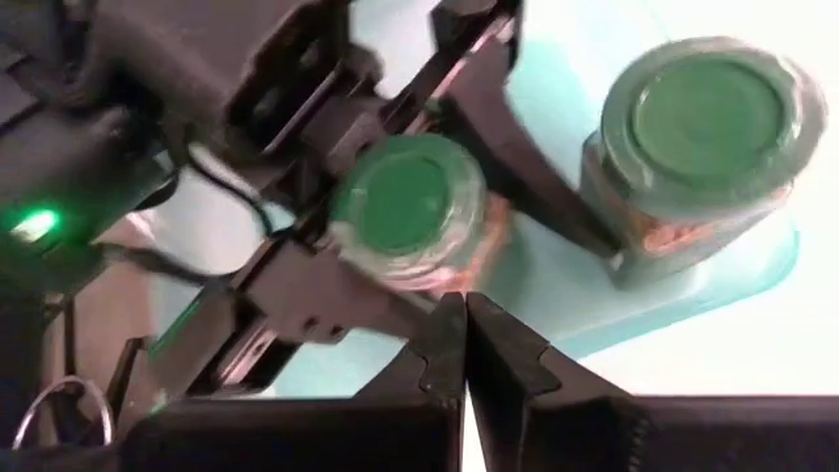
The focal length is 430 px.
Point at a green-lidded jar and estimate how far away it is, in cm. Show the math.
Location: (417, 222)
Edge pixels: (379, 280), (463, 148)
Size in the image = √((463 − 379)² + (280 − 148)²) = 156 px
True size ≈ 4.5 cm
Depth = focal length × true size / size in the image = 430 × 4.5 / 156 = 12.4 cm
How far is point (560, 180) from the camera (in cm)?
14.6
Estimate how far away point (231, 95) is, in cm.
10.1
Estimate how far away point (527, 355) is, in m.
0.071
